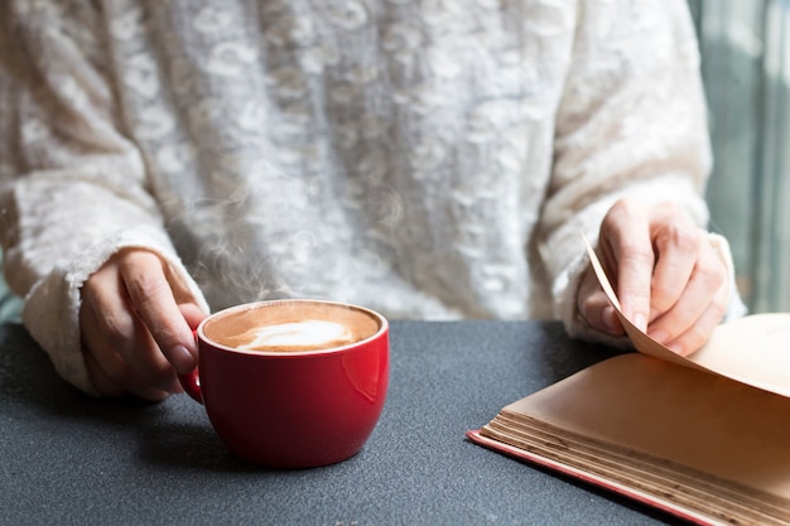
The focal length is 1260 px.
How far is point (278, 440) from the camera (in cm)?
64.5
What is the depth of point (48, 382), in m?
0.806
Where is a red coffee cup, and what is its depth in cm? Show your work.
Location: (292, 381)
Endpoints: (181, 379), (388, 381)
Size in the image = √((388 − 181)² + (381 − 379)²) = 207 px
Actual size ≈ 10.6 cm
Depth = focal length × actual size ÷ size in the image = 1260 × 10.6 ÷ 207 = 64.5 cm
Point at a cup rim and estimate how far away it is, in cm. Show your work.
Location: (294, 353)
Endpoints: (196, 331), (388, 326)
Size in the image = √((388 − 196)² + (331 − 326)²) = 192 px
Actual size ≈ 10.2 cm
Depth = focal length × actual size ÷ size in the image = 1260 × 10.2 ÷ 192 = 66.9 cm
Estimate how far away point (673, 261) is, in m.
0.792
